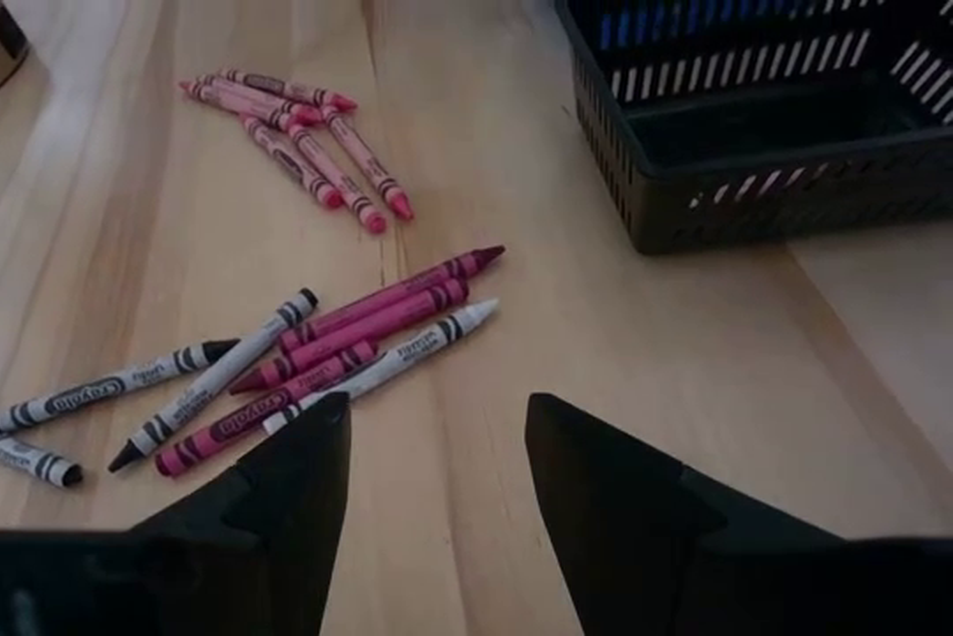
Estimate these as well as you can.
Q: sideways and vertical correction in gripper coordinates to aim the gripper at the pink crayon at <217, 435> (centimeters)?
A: You'd move 6.7 cm to the left and 4.3 cm down.
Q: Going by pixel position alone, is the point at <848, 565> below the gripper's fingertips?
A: Yes.
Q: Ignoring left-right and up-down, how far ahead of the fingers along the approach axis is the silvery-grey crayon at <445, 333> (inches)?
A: The silvery-grey crayon at <445, 333>: 3.5 in.
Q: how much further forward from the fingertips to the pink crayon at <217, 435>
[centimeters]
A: 6.6 cm ahead.
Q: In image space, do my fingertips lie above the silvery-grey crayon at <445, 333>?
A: No.
